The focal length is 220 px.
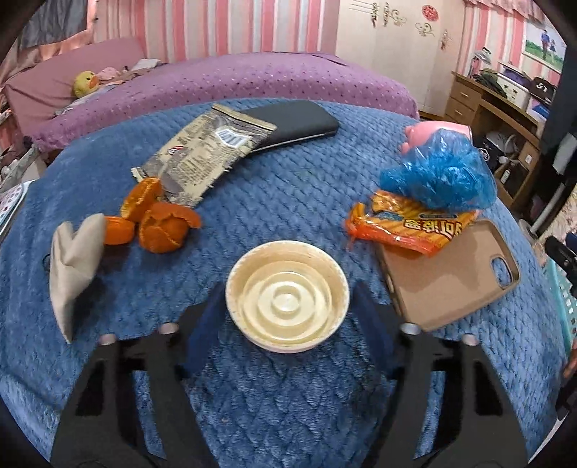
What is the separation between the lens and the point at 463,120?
134.5cm

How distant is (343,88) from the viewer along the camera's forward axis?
72.0 centimetres

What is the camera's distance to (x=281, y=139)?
21.9 cm

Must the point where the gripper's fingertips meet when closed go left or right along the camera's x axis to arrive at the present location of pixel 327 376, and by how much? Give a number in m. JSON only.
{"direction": "right", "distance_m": 0.020}

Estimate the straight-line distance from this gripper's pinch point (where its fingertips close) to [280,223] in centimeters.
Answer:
4.6

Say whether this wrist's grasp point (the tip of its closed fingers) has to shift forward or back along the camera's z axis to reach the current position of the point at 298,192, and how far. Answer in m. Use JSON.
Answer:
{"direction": "forward", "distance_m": 0.049}

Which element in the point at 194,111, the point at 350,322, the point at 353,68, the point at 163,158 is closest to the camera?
the point at 350,322

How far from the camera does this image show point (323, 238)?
0.149 metres

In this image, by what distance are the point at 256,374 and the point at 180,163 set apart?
7.06 inches

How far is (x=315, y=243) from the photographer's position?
0.146m

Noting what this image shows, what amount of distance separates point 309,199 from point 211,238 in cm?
8.0

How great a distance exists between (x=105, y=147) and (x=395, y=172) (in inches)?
14.10

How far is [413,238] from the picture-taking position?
125mm

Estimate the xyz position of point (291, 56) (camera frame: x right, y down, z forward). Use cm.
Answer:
(2.1, -124.3, 124.8)

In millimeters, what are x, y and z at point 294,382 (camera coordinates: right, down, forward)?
(3, 74, 89)

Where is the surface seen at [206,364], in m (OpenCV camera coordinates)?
(-0.041, 0.068, 0.091)

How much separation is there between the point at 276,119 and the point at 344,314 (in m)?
0.219

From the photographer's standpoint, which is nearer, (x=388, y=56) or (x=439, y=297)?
(x=439, y=297)

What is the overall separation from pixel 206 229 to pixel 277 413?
0.124 meters

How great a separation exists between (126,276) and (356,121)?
314 millimetres

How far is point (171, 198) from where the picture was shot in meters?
0.166

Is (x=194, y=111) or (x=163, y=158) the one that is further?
(x=194, y=111)

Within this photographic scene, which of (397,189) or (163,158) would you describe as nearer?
(397,189)

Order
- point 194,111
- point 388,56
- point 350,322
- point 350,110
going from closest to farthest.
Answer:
point 350,322, point 194,111, point 350,110, point 388,56

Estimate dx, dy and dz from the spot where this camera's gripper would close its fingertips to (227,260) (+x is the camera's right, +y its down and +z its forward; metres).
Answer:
(-0.038, -0.015, 0.004)

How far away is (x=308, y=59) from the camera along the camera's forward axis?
110.1 centimetres

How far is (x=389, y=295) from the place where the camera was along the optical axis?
0.399ft
